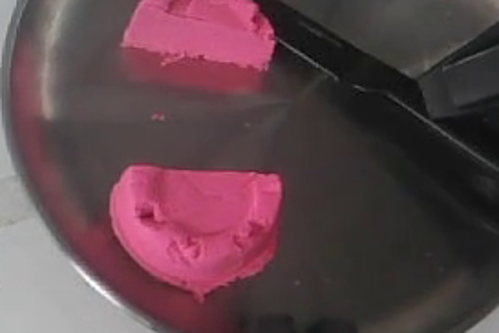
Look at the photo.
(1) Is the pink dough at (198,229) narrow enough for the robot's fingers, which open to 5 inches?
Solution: yes
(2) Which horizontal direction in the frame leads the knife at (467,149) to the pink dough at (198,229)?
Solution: left
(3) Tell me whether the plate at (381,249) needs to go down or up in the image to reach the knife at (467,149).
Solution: up
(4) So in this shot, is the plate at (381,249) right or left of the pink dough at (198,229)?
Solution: right
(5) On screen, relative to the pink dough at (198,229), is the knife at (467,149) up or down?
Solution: up
